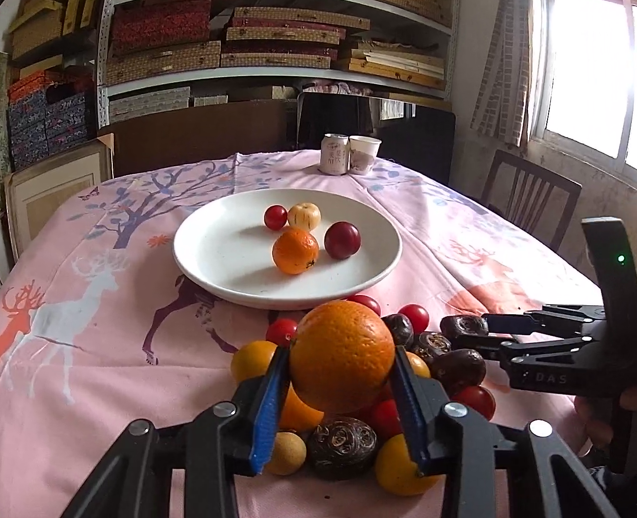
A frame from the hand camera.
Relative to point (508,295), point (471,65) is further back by 104.2 cm.
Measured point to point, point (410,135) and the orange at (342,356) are 161.6 cm apart.
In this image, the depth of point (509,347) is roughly 15.9 cm.
